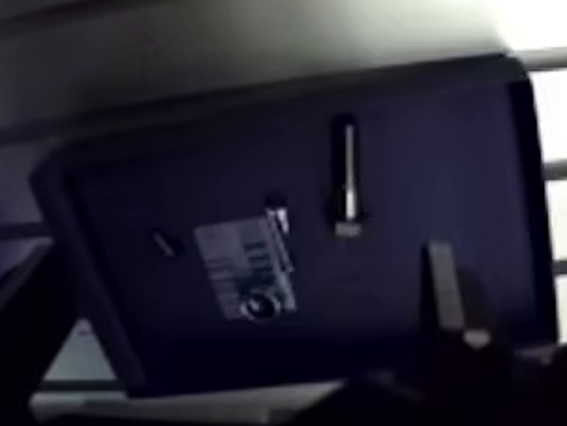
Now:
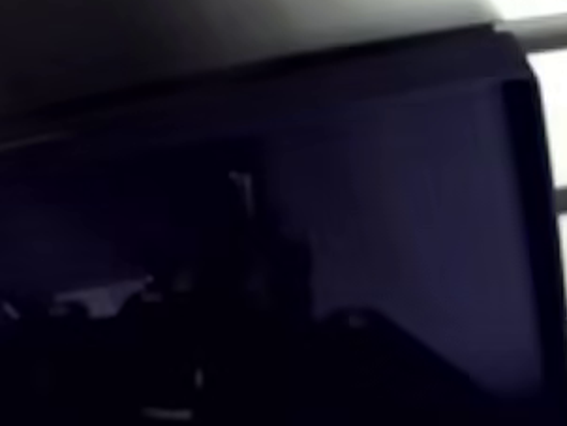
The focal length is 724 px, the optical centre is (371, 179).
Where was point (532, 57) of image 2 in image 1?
[530, 74]
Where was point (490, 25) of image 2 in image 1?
[503, 53]
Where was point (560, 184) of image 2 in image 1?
[547, 159]
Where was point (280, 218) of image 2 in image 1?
[367, 173]
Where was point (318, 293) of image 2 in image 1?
[386, 229]
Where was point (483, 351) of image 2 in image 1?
[495, 279]
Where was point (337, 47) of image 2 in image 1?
[411, 63]
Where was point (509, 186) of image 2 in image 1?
[515, 157]
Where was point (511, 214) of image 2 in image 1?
[516, 177]
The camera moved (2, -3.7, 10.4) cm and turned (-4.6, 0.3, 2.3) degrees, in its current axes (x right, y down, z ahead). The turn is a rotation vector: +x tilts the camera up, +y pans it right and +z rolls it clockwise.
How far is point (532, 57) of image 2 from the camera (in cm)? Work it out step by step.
In image 1: (530, 74)
Lens distortion: small
Corrected for the turn = (530, 74) rotated by (4.6, -0.3, -2.3) degrees = (523, 8)
Parallax in y = 8 - 57 = -49 px
Pixels from centre = 8 - 179 = -171 px
Depth = (focal length * move down - pixels from centre * move ahead) / parallax = (724 * (-3.7) - (-171) * 10.4) / (-49) = (-2678.8 - (-1778.4)) / (-49) = -900.4 / (-49) = 18.4 cm
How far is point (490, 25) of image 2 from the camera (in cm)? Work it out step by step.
In image 1: (503, 53)
Lens distortion: small
Corrected for the turn = (503, 53) rotated by (4.6, -0.3, -2.3) degrees = (495, -13)
Parallax in y = -13 - 25 = -38 px
Pixels from centre = -13 - 179 = -192 px
Depth = (focal length * move down - pixels from centre * move ahead) / parallax = (724 * (-3.7) - (-192) * 10.4) / (-38) = (-2678.8 - (-1996.8)) / (-38) = -682 / (-38) = 17.9 cm
